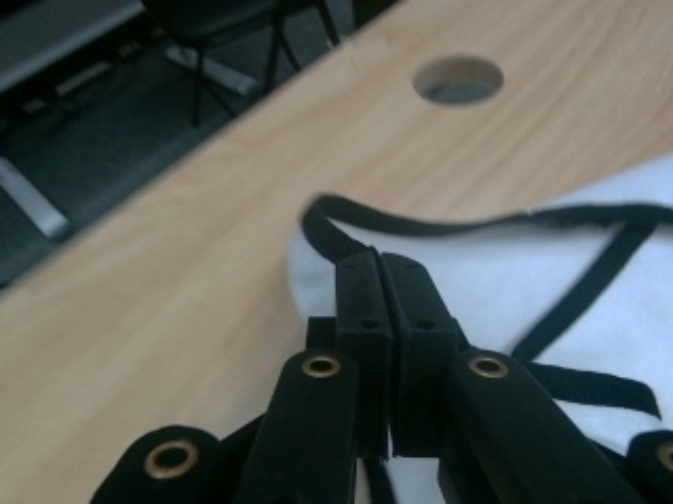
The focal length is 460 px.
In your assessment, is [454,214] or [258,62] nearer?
[454,214]

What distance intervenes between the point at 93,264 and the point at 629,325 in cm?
22.2

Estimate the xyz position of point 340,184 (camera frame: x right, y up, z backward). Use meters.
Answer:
(0.002, 0.033, -0.222)

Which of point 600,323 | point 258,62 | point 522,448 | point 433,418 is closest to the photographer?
point 522,448

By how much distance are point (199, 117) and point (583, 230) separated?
1468 mm

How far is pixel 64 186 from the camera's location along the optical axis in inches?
55.09

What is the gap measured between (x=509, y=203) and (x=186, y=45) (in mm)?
966

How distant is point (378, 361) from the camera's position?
7.8cm

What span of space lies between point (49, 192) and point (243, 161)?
1424 millimetres

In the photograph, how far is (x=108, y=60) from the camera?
1.777 metres

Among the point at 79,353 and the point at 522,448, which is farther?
the point at 79,353

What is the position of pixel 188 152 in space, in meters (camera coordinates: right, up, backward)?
(-0.456, 0.305, -1.407)

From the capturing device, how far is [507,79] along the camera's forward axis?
25.3 centimetres

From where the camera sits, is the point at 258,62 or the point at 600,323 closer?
the point at 600,323

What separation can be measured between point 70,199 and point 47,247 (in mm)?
184

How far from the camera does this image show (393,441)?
0.266 ft

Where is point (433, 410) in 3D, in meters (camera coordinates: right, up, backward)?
(0.016, -0.027, -0.078)

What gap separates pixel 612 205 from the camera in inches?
6.97

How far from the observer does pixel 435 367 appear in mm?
76

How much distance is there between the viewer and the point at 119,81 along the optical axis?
1.740 metres

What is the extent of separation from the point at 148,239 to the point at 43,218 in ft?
4.251

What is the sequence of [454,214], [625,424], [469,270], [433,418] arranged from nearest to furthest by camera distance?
[433,418], [625,424], [469,270], [454,214]

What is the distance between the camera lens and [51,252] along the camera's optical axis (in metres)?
1.238
